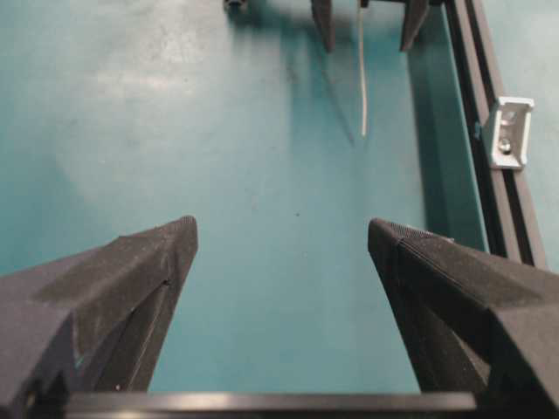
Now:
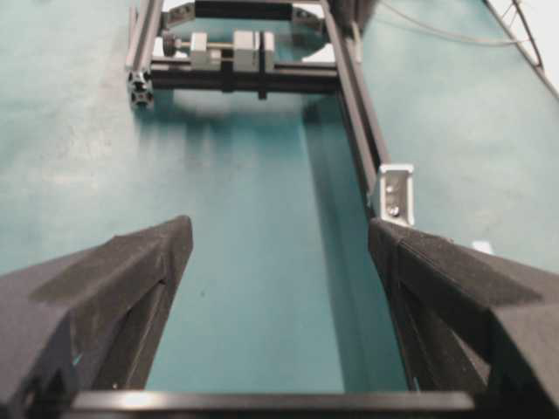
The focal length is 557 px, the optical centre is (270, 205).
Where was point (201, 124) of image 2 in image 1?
[295, 31]
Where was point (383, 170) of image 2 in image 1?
[502, 102]
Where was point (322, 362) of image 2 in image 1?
hidden
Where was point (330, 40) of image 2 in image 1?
out of view
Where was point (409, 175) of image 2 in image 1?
[528, 109]
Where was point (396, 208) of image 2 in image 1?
[507, 144]
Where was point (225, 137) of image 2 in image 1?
[320, 47]
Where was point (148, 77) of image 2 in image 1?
out of view
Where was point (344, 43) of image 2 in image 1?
out of view
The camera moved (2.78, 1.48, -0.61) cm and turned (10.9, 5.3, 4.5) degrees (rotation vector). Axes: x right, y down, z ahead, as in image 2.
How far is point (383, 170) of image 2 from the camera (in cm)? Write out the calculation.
In image 1: (502, 102)
Lens distortion: small
Without the rotation = (502, 102) rotated by (-10.9, -5.3, -4.5) degrees = (436, 196)
Disparity in x = 436 - 383 = 53 px
Pixels from centre = 436 - 270 = 166 px
Depth = (focal length * move right - pixels from centre * move ahead) / disparity = (557 * 2.78 - 166 * (-0.61)) / 53 = (1548.46 - (-101.26)) / 53 = 1649.72 / 53 = 31.1 cm
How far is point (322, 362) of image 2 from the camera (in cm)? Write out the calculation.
In image 1: hidden, so can't triangulate
Estimated depth ≈ 29.4 cm
